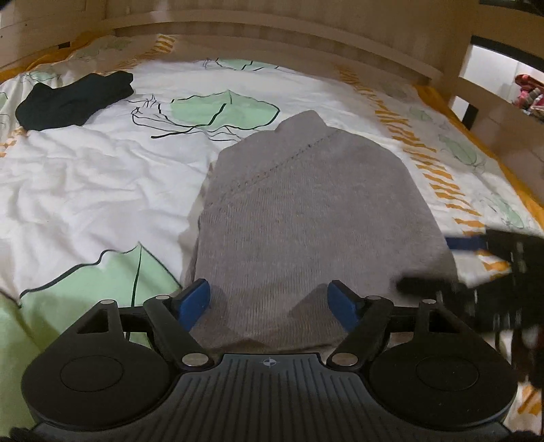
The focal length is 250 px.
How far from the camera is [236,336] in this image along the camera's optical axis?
0.397ft

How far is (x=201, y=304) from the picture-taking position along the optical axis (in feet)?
0.398

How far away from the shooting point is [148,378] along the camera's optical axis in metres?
0.050

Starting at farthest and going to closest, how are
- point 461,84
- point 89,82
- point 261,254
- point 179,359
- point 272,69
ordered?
point 461,84 → point 272,69 → point 89,82 → point 261,254 → point 179,359

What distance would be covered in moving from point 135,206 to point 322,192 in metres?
0.173

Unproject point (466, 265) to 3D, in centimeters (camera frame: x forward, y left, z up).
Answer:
(22.6, -23.4, -4.6)

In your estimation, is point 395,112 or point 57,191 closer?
point 57,191

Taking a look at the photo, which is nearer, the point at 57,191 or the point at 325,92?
the point at 57,191

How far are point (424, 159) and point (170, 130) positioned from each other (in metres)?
0.483

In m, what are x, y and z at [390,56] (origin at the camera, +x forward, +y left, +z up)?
(0.936, -0.615, 0.852)

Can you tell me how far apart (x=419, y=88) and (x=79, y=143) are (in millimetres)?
1338

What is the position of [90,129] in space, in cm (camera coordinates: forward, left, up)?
(31.8, 29.2, 16.0)

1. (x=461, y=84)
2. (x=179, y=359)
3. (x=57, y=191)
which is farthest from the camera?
(x=461, y=84)

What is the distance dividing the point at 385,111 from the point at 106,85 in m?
0.717

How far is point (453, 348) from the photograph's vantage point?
5.4cm

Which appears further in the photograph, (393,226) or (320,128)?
(320,128)

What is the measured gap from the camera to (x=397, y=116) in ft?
1.981

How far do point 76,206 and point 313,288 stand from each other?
23.4 cm

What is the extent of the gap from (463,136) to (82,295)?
3.373ft

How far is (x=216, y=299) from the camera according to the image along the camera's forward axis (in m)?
0.138

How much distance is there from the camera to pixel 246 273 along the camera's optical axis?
14.9cm

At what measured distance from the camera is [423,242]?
175mm

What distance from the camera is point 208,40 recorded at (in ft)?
3.038
